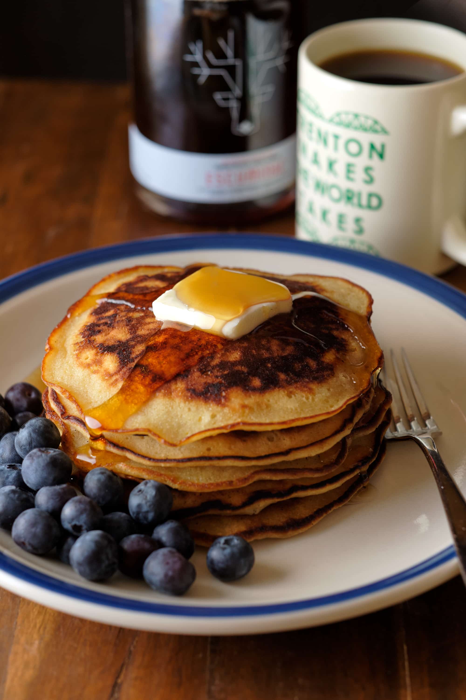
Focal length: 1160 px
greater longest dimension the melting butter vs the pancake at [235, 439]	The pancake.
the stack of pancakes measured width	12.7 centimeters.
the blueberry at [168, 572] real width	1.7 centimeters.
